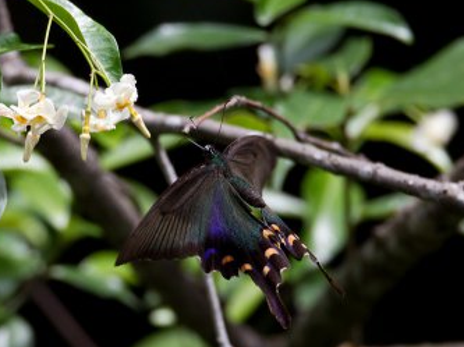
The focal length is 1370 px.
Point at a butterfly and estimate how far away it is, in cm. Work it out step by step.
Pixel: (225, 222)
Opposite edges: (160, 197), (339, 289)
Size in the image = √((339 − 160)² + (289 − 197)²) = 201 px
True size ≈ 7.1 cm
Depth = focal length × true size ÷ size in the image = 1370 × 7.1 ÷ 201 = 48.4 cm
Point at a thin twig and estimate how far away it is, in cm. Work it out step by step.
Pixel: (275, 116)
Opposite edges: (215, 106), (356, 155)
Size in the image = √((356 − 215)² + (155 − 106)²) = 149 px
True size ≈ 5.7 cm
Depth = focal length × true size ÷ size in the image = 1370 × 5.7 ÷ 149 = 52.4 cm
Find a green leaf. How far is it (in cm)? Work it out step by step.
Pixel: (194, 38)
Opposite edges: (124, 50), (266, 32)
Size in the image = √((266 − 124)² + (50 − 32)²) = 143 px
True size ≈ 7.4 cm
Depth = focal length × true size ÷ size in the image = 1370 × 7.4 ÷ 143 = 70.9 cm
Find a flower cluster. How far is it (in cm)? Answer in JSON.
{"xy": [92, 116], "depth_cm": 46.8}
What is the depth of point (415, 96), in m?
0.65
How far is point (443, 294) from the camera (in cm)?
94.4
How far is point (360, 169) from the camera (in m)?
0.51
